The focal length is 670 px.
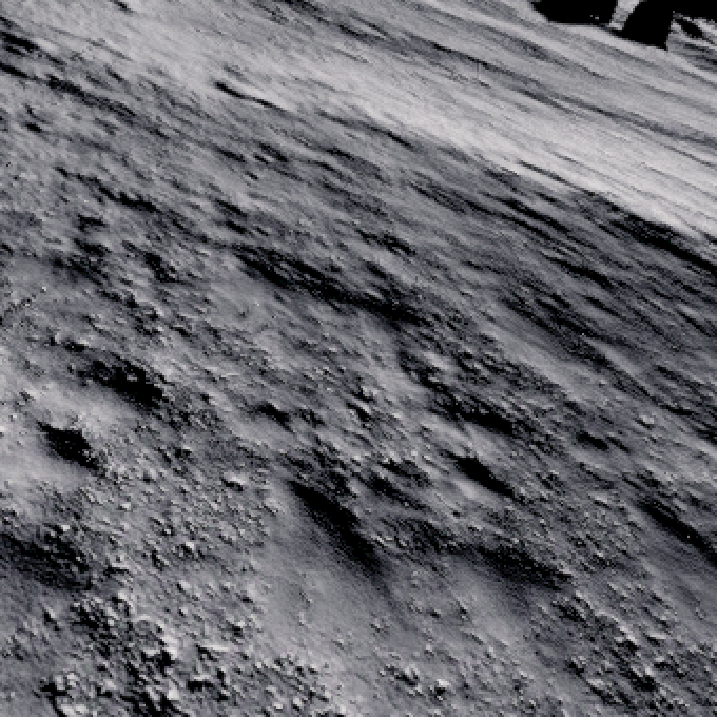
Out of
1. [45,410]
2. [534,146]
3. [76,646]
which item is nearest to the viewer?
[76,646]

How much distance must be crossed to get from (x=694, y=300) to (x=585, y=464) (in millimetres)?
6986

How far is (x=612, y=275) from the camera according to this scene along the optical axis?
518 inches

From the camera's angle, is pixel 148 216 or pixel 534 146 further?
pixel 534 146

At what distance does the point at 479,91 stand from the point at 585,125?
4.20m

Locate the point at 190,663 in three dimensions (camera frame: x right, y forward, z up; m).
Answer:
(-1.17, 4.57, -2.12)

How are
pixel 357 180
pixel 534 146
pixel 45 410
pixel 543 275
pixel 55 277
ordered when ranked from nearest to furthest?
pixel 45 410, pixel 55 277, pixel 543 275, pixel 357 180, pixel 534 146

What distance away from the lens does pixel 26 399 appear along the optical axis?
5.98 metres

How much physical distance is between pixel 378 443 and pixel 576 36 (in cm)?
6399

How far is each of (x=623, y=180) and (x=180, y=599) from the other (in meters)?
18.8

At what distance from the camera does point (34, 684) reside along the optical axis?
4.11 metres

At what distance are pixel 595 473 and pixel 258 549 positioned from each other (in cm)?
435

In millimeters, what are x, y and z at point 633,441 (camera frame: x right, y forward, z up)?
(3479, 8809, -1070)

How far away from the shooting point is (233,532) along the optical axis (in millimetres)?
5543

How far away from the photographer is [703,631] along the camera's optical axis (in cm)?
660

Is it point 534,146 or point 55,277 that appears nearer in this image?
point 55,277

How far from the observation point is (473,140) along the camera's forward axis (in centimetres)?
1898

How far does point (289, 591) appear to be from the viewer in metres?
5.30

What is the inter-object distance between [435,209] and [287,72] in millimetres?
9130

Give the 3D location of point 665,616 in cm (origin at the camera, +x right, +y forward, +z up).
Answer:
(290, 656, -247)

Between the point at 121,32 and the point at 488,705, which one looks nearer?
the point at 488,705

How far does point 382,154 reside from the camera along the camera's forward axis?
1521 centimetres

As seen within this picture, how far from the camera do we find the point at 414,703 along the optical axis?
4.96m
